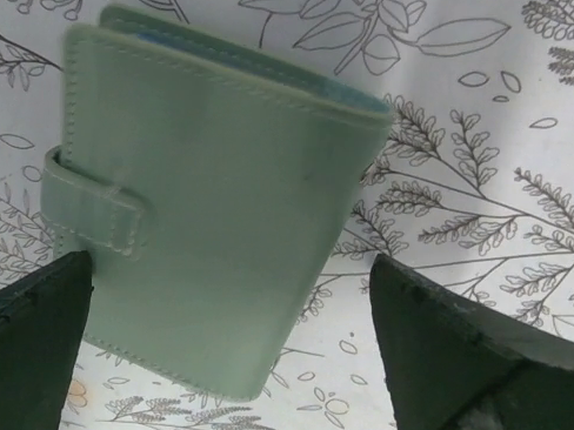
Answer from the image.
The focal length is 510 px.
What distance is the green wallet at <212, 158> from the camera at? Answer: Approx. 123 mm.
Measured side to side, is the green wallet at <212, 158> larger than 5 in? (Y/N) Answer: N.
